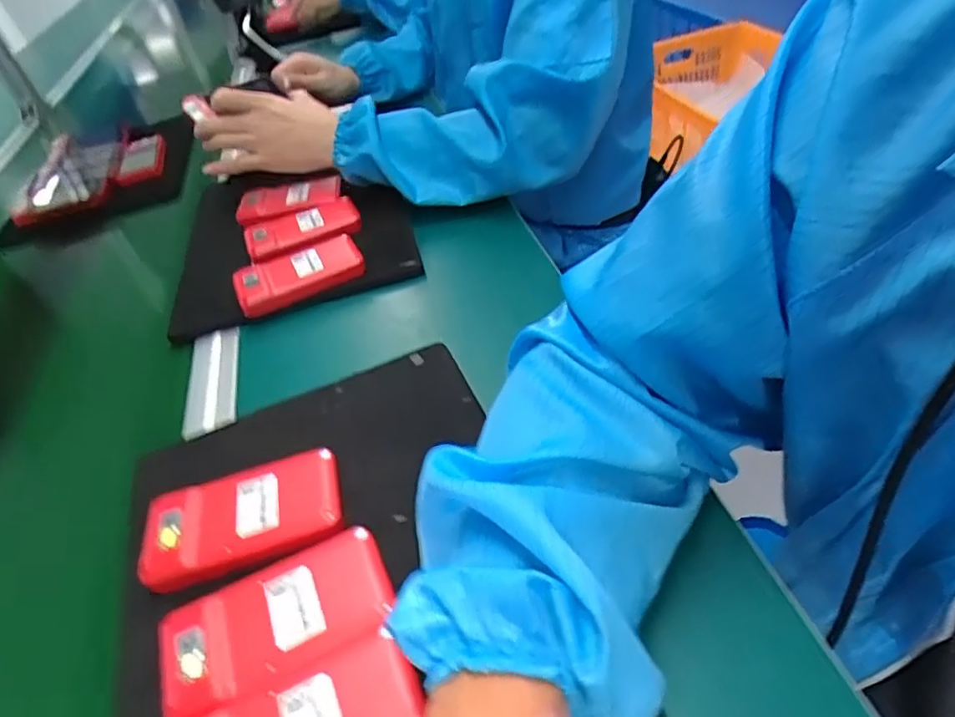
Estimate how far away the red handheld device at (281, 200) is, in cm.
70.0
